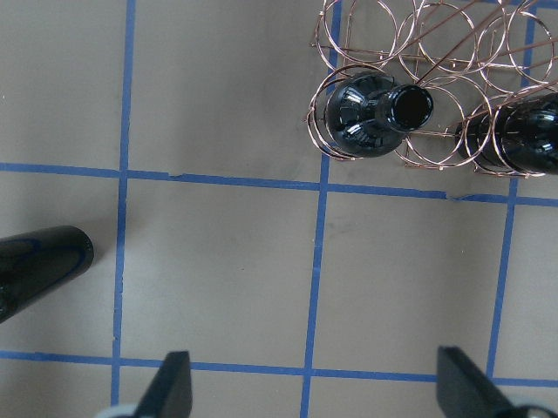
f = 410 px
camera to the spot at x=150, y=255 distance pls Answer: The depth is 50.3 cm.
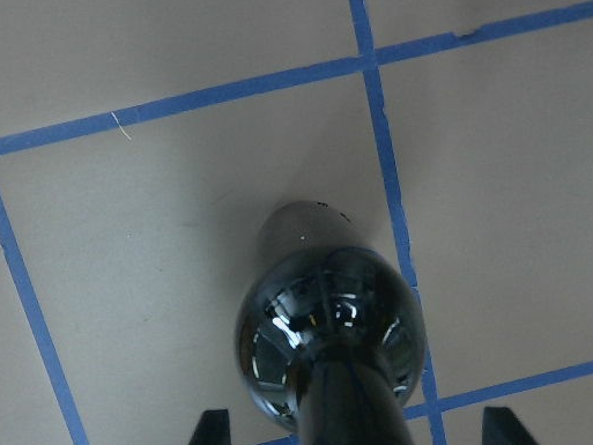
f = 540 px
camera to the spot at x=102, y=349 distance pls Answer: The depth is 35.4 cm.
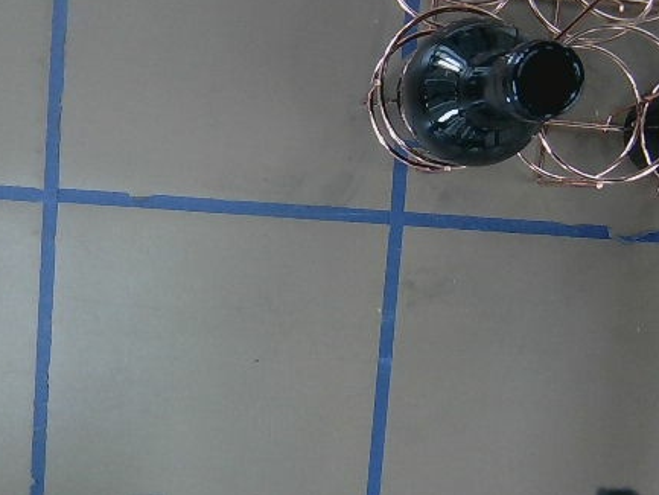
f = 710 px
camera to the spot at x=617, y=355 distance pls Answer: The depth is 51.8 cm.
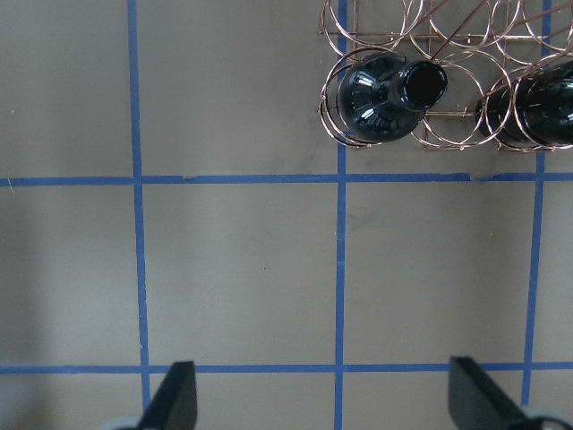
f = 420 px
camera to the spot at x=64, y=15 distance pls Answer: The depth is 47.8 cm.
